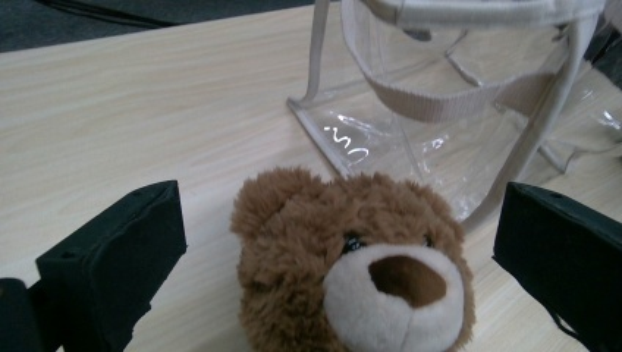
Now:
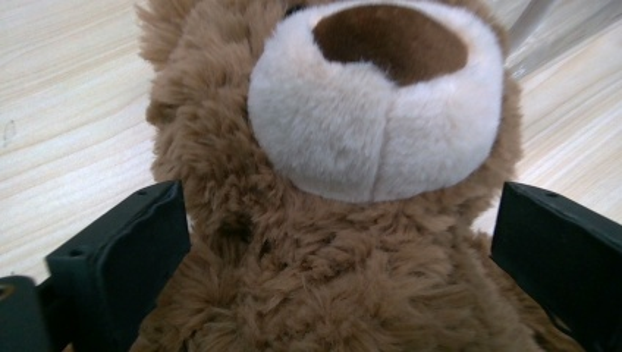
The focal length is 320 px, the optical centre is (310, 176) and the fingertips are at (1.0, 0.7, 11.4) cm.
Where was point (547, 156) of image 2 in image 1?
[490, 298]
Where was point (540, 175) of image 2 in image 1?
[486, 314]
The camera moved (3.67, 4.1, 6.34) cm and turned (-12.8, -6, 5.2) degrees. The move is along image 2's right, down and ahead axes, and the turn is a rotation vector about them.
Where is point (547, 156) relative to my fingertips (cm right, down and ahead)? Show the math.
Same point in image 1: (490, 298)
Lens distortion: small
Without the rotation = (490, 298) rotated by (12.8, 6, -5.2) degrees = (533, 209)
Parallax in y = 209 - 156 = 53 px
Pixels from centre = 209 - 176 = 33 px
Depth = (focal length * move down - pixels from centre * move ahead) / parallax = (320 * 4.1 - 33 * 6.34) / 53 = (1312 - 209.22) / 53 = 1102.78 / 53 = 20.8 cm
Right of the camera ~ 15.6 cm
Down from the camera ~ -1.3 cm
From the fingertips = (right, down, depth) - fingertips = (15.6, -1.3, 20.8) - (1.0, 0.7, 11.4) = (14.6, -2.0, 9.4) cm
Between the fingers? no
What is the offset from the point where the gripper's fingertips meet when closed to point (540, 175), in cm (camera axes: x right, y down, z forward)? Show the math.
Same point in image 1: (486, 314)
Lens distortion: small
Without the rotation = (486, 314) rotated by (12.8, 6, -5.2) degrees = (528, 224)
Parallax in y = 224 - 175 = 49 px
Pixels from centre = 224 - 176 = 48 px
Depth = (focal length * move down - pixels from centre * move ahead) / parallax = (320 * 4.1 - 48 * 6.34) / 49 = (1312 - 304.32) / 49 = 1007.68 / 49 = 20.6 cm
Right of the camera ~ 15.0 cm
Down from the camera ~ -0.1 cm
From the fingertips = (right, down, depth) - fingertips = (15.0, -0.1, 20.6) - (1.0, 0.7, 11.4) = (14.0, -0.8, 9.2) cm
Between the fingers? no
